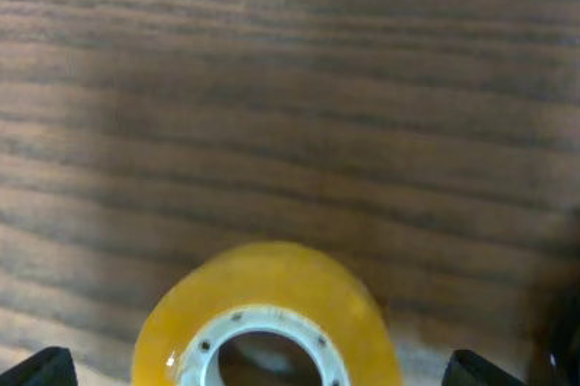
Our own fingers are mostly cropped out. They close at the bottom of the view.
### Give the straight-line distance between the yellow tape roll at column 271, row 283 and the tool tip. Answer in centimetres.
2.0

